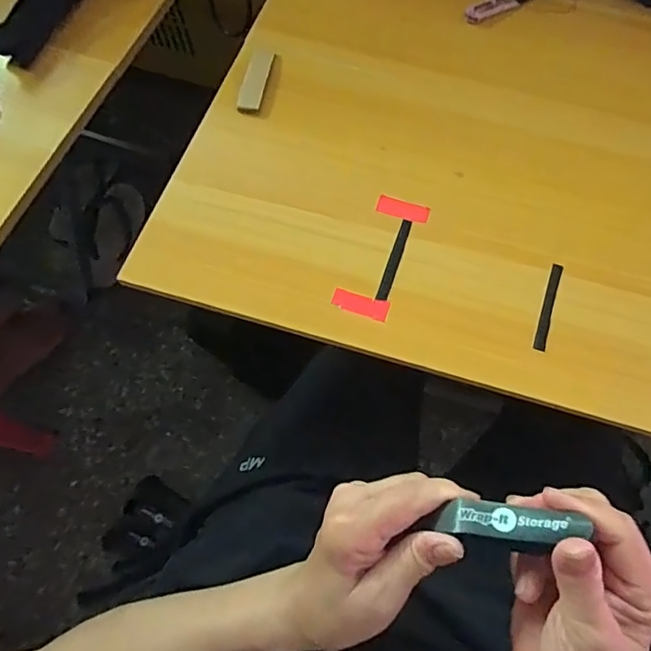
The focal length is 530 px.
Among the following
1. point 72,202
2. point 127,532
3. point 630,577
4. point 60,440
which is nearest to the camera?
point 630,577

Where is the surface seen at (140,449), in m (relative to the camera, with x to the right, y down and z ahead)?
(-0.325, 0.218, 0.992)

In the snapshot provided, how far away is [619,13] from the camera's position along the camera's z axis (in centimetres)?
57.3

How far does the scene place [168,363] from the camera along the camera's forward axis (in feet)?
3.404

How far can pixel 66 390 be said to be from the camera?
1015mm

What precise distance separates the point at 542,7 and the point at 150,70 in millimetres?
885

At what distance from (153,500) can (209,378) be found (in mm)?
231

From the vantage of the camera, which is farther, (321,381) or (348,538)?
(321,381)

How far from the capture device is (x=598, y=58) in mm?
570

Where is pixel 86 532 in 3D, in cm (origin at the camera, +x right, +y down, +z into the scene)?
(-39.5, 34.5, 94.7)

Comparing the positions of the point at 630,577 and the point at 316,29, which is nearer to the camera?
the point at 630,577

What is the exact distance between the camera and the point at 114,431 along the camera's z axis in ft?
3.304

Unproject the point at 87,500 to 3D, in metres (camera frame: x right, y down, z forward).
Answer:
(-0.405, 0.299, 0.970)

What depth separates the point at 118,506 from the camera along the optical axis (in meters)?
0.958

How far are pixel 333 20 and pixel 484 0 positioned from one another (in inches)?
6.99

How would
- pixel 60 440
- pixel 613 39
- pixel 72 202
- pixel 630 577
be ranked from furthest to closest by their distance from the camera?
pixel 72 202 → pixel 60 440 → pixel 613 39 → pixel 630 577

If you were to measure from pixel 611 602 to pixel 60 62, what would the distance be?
77.4cm

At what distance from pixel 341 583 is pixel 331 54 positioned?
0.526 meters

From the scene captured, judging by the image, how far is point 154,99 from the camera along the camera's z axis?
1.217 metres

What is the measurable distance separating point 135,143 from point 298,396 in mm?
920

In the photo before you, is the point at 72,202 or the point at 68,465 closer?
the point at 68,465

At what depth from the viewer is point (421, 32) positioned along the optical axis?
22.81 inches

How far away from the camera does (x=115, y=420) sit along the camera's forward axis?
101.3cm
